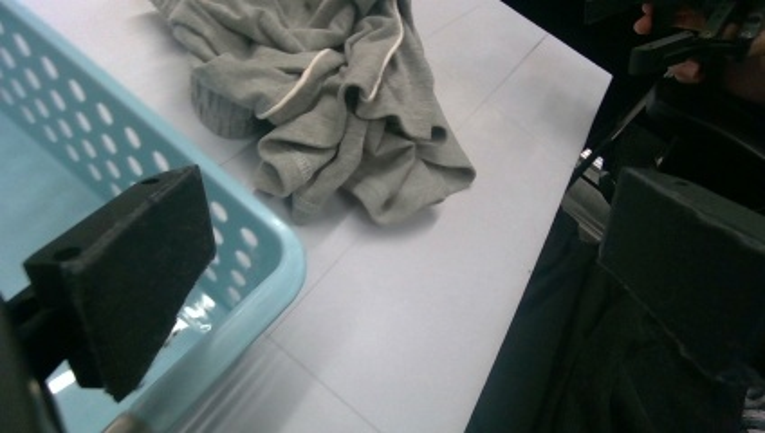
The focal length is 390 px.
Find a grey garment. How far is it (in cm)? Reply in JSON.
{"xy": [311, 65], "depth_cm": 22.2}
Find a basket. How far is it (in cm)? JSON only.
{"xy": [85, 143], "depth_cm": 17.0}
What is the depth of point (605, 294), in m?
0.295
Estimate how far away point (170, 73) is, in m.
0.260
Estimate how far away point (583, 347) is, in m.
0.268
